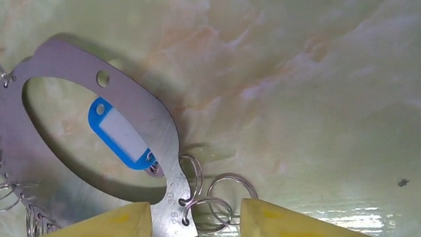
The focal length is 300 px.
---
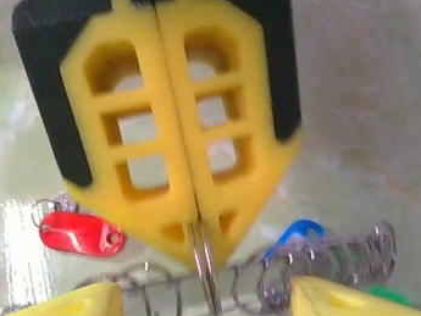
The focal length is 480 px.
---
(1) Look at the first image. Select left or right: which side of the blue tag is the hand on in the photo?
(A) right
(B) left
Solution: A
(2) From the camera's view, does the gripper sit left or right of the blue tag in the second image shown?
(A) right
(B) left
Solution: B
